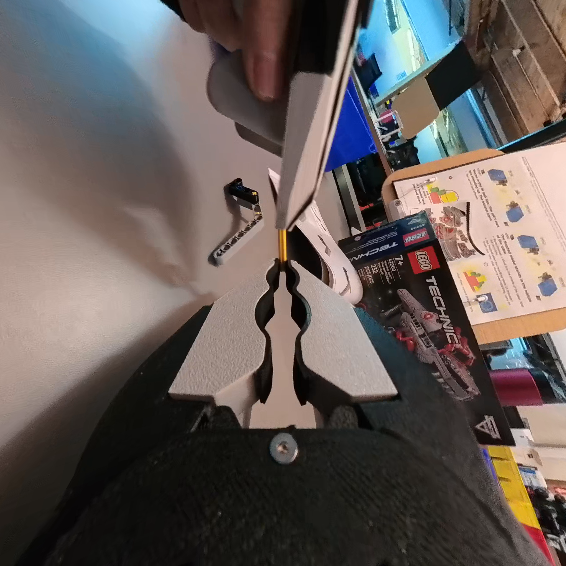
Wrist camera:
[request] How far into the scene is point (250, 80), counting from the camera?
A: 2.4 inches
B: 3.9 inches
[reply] B
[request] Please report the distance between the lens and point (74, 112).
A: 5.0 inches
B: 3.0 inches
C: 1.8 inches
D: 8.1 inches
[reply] A
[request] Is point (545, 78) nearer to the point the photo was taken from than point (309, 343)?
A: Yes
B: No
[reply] B
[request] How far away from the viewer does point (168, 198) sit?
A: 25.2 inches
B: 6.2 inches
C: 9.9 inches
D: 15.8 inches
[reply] B
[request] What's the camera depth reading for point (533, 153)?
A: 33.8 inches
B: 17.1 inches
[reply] B
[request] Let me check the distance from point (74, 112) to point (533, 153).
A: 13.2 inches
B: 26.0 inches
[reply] B
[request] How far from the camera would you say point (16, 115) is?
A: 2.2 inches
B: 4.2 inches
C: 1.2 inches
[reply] B
